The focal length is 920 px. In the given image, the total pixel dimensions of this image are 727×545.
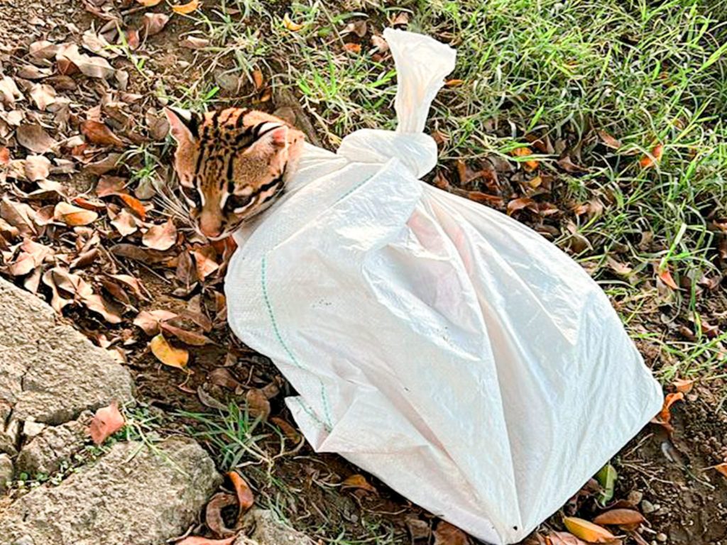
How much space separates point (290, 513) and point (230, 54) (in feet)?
5.96

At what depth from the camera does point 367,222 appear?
2.42 meters

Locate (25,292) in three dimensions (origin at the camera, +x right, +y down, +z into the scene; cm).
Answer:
(-93, 6, 254)

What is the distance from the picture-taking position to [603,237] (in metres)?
3.47

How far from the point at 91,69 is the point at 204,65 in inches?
16.2

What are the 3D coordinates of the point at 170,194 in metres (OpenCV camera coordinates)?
(-0.65, -0.26, 3.09)

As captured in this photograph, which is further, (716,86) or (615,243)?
(716,86)

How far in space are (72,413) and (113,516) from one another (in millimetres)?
312

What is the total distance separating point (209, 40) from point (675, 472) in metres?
2.27

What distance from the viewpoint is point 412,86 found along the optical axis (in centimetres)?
251

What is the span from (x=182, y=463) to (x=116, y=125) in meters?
1.37

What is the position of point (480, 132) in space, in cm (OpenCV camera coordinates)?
(45, -54, 354)

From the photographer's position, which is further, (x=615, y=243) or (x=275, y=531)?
(x=615, y=243)

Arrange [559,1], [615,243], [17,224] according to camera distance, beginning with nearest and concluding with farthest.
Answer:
1. [17,224]
2. [615,243]
3. [559,1]

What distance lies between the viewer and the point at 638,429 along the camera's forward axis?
267cm

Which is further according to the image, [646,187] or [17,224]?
[646,187]

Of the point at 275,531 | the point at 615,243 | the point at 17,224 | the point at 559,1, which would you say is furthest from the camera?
the point at 559,1

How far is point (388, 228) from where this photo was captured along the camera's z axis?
243cm

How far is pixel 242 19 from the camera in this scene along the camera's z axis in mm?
3568

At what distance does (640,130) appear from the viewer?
3.73 m

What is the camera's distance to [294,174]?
8.48ft

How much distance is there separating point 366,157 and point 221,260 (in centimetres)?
67

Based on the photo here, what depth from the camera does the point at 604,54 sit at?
3.95m
